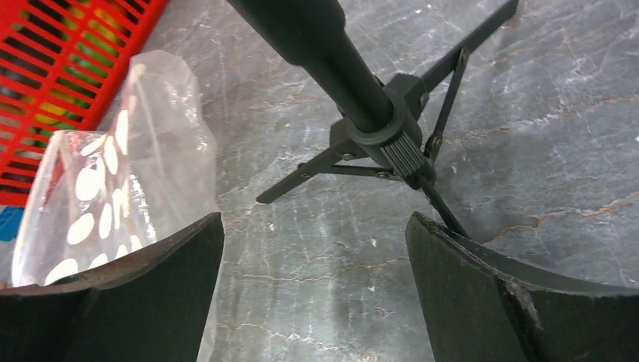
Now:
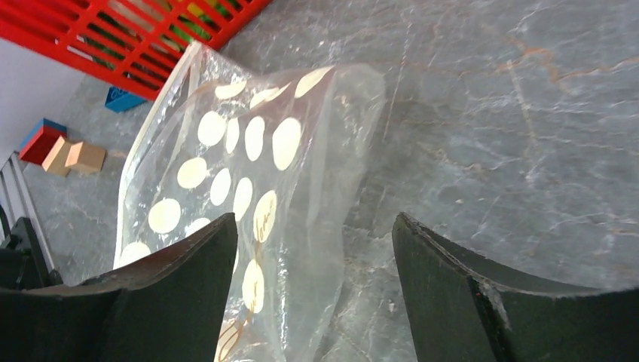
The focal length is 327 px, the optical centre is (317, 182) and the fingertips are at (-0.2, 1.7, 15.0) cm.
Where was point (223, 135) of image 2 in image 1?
[100, 184]
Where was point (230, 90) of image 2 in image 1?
[92, 146]
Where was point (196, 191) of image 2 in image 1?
[87, 242]
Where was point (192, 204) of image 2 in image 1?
[83, 255]
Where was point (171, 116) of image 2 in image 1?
[50, 196]
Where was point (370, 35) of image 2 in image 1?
[197, 63]
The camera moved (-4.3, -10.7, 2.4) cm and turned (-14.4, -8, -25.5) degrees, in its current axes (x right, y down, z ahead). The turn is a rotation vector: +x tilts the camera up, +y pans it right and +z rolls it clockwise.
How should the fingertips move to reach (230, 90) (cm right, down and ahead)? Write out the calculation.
In image 1: (92, 146)
Lens distortion: small
Without the rotation = (92, 146) rotated by (14.4, 8, 25.5) degrees = (190, -21)
Disparity in y = -21 - 90 = -111 px
Pixels from centre = -21 - 182 = -203 px
Depth = (focal length × move down - pixels from centre × move ahead) / disparity = (327 × (-10.7) - (-203) × 2.4) / (-111) = (-3498.9 - (-487.2)) / (-111) = -3011.7 / (-111) = 27.1 cm
Right of the camera = (x - centre x) × depth / focal length = (230 - 317) × 27.1 / 327 = -7.2 cm
Down from the camera = (y - centre y) × depth / focal length = (90 - 182) × 27.1 / 327 = -7.6 cm
From the fingertips = (right, down, depth) - fingertips = (-7.2, -7.6, 27.1) - (-0.2, 1.7, 15.0) = (-7.0, -9.3, 12.1) cm
Between the fingers? no
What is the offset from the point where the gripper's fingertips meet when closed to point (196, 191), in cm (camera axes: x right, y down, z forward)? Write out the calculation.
In image 1: (87, 242)
Lens distortion: small
Without the rotation = (87, 242) rotated by (14.4, 8, 25.5) degrees = (159, 71)
Disparity in y = 71 - 191 = -120 px
Pixels from centre = 71 - 182 = -111 px
Depth = (focal length × move down - pixels from centre × move ahead) / disparity = (327 × (-10.7) - (-111) × 2.4) / (-120) = (-3498.9 - (-266.4)) / (-120) = -3232.5 / (-120) = 26.9 cm
Right of the camera = (x - centre x) × depth / focal length = (196 - 317) × 26.9 / 327 = -10.0 cm
Down from the camera = (y - centre y) × depth / focal length = (191 - 182) × 26.9 / 327 = 0.7 cm
From the fingertips = (right, down, depth) - fingertips = (-10.0, 0.7, 26.9) - (-0.2, 1.7, 15.0) = (-9.8, -1.0, 11.9) cm
Between the fingers? no
